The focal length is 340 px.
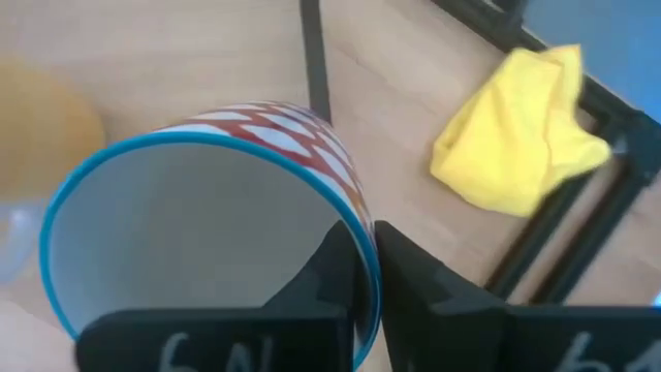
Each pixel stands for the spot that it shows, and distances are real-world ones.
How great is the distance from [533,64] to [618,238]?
9.44 inches

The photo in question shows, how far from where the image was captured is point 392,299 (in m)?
0.079

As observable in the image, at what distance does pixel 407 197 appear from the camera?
0.376 metres

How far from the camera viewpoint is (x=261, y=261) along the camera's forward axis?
0.432 feet

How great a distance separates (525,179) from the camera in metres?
0.350

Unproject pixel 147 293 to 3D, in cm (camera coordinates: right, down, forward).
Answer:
(-6.5, 3.9, 11.5)

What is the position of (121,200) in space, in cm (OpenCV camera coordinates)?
(-6.8, 0.6, 10.6)

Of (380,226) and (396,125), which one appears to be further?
(396,125)

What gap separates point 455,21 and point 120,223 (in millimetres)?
383

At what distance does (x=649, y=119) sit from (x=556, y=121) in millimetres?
128

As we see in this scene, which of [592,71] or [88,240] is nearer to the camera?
[88,240]

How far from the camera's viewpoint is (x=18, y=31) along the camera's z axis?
0.204 metres

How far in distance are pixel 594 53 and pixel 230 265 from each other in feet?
1.528

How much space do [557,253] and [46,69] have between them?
1.691 feet

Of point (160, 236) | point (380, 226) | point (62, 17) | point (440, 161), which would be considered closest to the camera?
point (380, 226)

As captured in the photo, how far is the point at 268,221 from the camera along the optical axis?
131 mm

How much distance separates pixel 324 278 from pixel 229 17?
0.204 metres

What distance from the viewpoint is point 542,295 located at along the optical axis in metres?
0.394

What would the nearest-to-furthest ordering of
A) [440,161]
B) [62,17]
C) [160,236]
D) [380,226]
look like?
[380,226]
[160,236]
[62,17]
[440,161]

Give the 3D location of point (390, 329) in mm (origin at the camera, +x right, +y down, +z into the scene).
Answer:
(15, 37, 82)

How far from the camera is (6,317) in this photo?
354 mm

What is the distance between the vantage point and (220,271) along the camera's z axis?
12.8cm
